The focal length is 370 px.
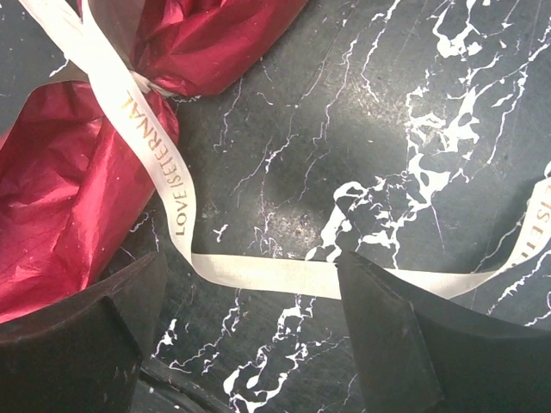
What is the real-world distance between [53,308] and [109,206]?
0.464ft

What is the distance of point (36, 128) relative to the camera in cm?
21.1

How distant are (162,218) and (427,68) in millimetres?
211

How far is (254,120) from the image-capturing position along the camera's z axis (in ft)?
0.852

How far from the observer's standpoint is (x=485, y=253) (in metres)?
0.251

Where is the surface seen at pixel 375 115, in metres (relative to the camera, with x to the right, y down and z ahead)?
(0.065, -0.059, 0.246)

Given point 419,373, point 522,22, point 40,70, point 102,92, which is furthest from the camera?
point 40,70

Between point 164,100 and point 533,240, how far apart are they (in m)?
0.251

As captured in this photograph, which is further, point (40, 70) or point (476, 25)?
point (40, 70)

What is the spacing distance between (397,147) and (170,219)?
162 mm

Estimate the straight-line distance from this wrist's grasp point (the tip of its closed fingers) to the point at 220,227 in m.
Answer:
0.134

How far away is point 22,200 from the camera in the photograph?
0.218 metres

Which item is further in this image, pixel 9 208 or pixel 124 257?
pixel 124 257

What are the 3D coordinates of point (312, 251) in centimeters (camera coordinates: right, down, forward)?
(2.7, 3.3, 27.1)

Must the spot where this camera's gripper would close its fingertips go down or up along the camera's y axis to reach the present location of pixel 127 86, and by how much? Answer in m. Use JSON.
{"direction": "up", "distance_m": 0.084}

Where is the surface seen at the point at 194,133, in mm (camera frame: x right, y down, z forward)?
(-59, -53, 269)

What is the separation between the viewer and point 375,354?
4.09 inches

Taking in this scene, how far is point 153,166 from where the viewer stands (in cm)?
22.2

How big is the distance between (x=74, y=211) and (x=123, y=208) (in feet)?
0.091

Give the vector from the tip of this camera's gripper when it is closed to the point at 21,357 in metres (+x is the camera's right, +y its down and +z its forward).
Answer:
(-0.024, 0.004, -0.093)

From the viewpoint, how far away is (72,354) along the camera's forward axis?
7.1 cm

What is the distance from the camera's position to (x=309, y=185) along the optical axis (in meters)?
0.262

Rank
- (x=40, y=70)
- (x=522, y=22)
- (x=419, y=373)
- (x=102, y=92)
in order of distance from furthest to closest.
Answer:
(x=40, y=70)
(x=522, y=22)
(x=102, y=92)
(x=419, y=373)

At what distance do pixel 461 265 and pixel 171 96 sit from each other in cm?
23.3

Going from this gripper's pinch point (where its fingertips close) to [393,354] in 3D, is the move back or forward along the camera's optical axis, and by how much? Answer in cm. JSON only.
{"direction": "back", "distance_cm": 5.7}

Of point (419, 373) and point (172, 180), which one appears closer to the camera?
point (419, 373)

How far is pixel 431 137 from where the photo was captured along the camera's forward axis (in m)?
0.243
